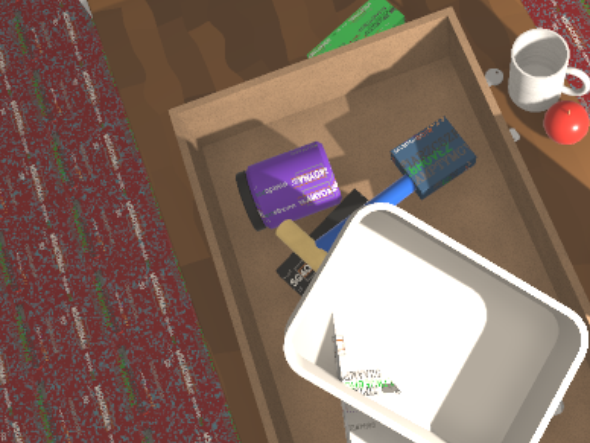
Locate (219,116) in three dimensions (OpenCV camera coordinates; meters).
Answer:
(-0.102, -0.143, 1.240)

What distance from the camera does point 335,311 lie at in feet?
3.398

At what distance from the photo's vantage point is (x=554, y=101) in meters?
1.223

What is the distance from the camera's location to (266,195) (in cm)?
117.2

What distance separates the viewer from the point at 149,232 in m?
2.027

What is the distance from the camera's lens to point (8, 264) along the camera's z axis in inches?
81.18

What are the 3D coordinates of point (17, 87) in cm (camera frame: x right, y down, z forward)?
(-65.3, -31.9, 219.8)

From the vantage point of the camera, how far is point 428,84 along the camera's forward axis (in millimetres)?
1277

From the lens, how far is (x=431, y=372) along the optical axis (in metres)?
1.036

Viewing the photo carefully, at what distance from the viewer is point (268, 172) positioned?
1.179 m

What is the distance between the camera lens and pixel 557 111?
3.865 feet

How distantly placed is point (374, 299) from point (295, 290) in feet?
0.593

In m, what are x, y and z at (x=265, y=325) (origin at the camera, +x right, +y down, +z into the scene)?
(-0.038, 0.135, 1.214)
